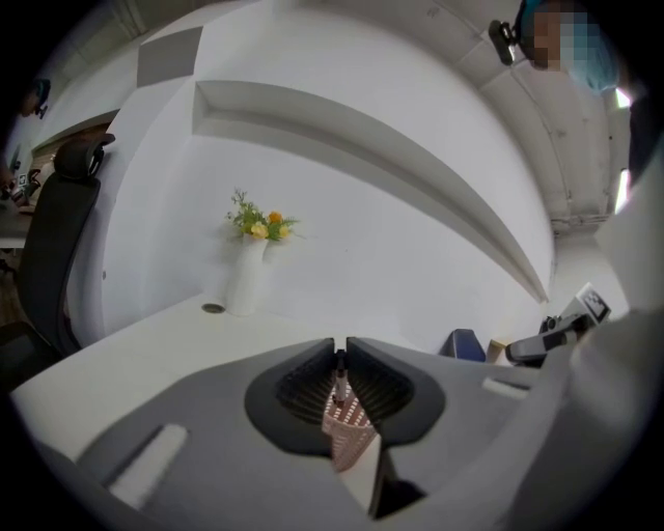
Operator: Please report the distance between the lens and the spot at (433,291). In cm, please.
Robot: About 66.8 cm
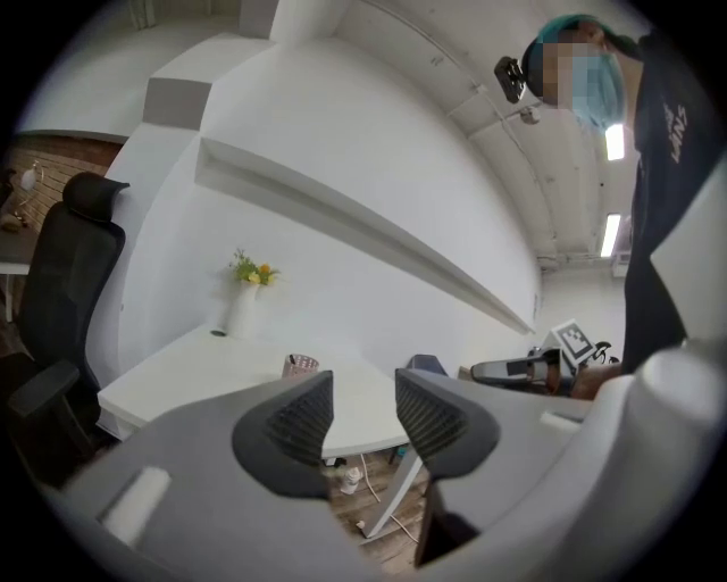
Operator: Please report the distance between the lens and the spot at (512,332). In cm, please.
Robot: About 215.8 cm
